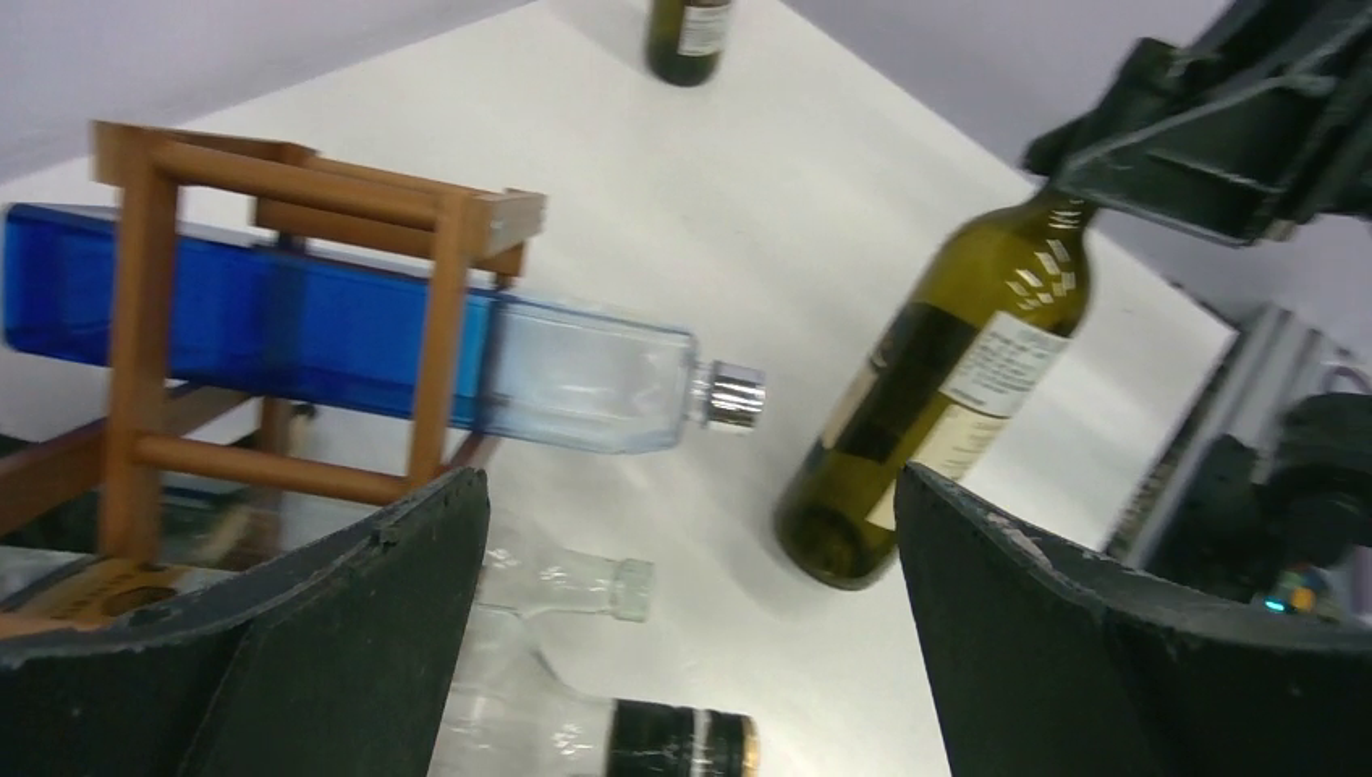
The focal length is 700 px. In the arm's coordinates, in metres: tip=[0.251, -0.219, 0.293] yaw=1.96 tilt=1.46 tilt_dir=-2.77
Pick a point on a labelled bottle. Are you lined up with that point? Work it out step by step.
Labelled bottle: pixel (541, 578)
Spot straight below the gripper: (606, 700)
Gap right in the picture ≈ -0.039 m
Gap up in the picture ≈ 0.045 m
Picture right, in the arm's axes = (cos(yaw), sin(yaw)) = (cos(1.96), sin(1.96)) = (-0.379, 0.925)
Picture up, in the arm's axes = (-sin(yaw), cos(yaw)) = (-0.925, -0.379)
Move = gap right · picture right + gap up · picture up = -0.039 · (-0.379, 0.925) + 0.045 · (-0.925, -0.379) = (-0.027, -0.053) m
Target = tip + move = (0.251, -0.219) + (-0.027, -0.053) = (0.224, -0.272) m
Length of the move = √((-0.027)² + (-0.053)²) = 0.059 m
Lined up (within 0.02 m)? 0.059 ≥ 0.02, so no
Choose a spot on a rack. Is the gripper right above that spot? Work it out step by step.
Rack: pixel (335, 201)
Spot straight below the gripper: (606, 700)
Gap right in the picture ≈ -0.115 m
Gap up in the picture ≈ 0.120 m
Picture right, in the arm's axes = (cos(yaw), sin(yaw)) = (cos(1.96), sin(1.96)) = (-0.379, 0.925)
Picture up, in the arm's axes = (-sin(yaw), cos(yaw)) = (-0.925, -0.379)
Move = gap right · picture right + gap up · picture up = -0.115 · (-0.379, 0.925) + 0.120 · (-0.925, -0.379) = (-0.067, -0.152) m
Target = tip + move = (0.251, -0.219) + (-0.067, -0.152) = (0.184, -0.371) m
Length of the move = √((-0.067)² + (-0.152)²) = 0.166 m
Lined up (within 0.02 m)? 0.166 ≥ 0.02, so no
